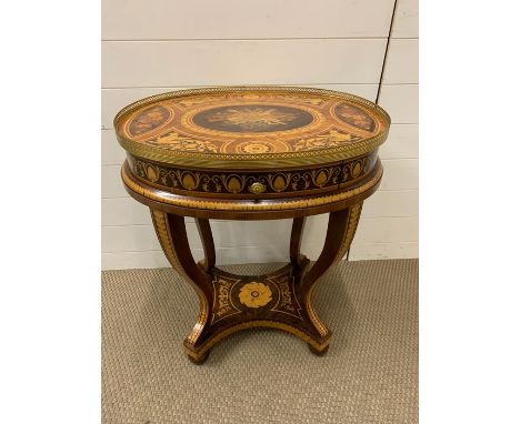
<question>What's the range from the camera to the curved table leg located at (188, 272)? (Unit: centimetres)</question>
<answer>150 cm</answer>
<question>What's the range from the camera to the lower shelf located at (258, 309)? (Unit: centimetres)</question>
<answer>173 cm</answer>
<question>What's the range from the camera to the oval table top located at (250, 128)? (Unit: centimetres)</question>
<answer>140 cm</answer>
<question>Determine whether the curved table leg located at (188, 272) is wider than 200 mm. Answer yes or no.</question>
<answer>No</answer>
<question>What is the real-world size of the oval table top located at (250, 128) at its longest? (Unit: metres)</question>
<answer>0.63 m</answer>
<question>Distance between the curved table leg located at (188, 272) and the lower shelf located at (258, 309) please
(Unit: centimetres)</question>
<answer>31 cm</answer>
